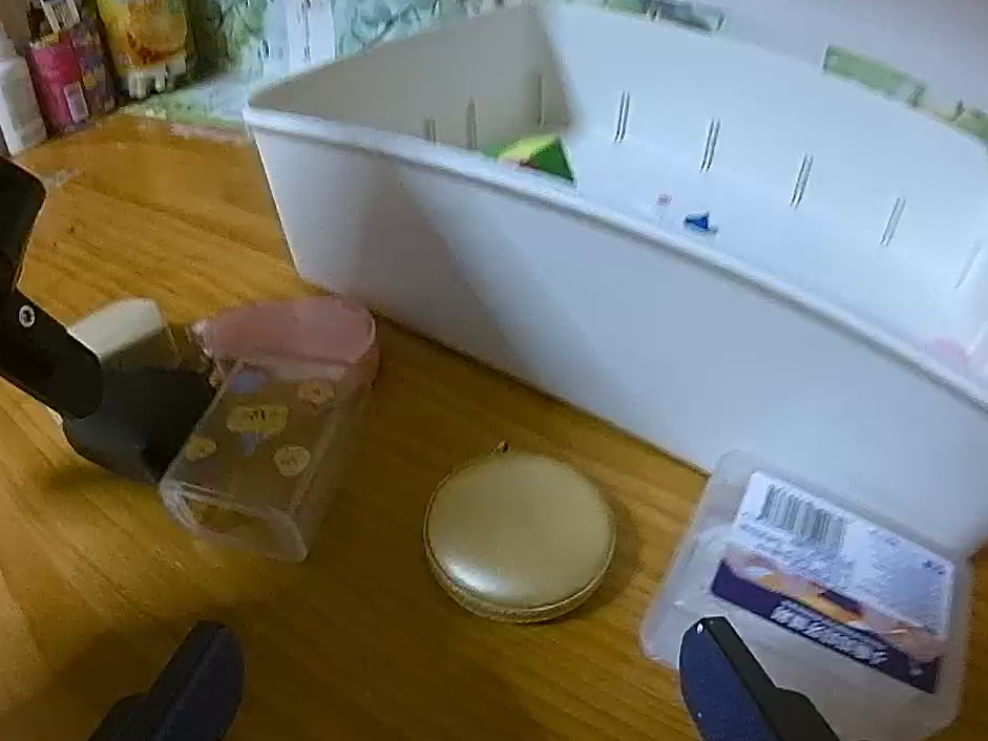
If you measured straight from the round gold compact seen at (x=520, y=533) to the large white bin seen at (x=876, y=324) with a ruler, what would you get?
approx. 0.109 m
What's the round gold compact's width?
approx. 0.053 m
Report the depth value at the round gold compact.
approx. 0.178 m
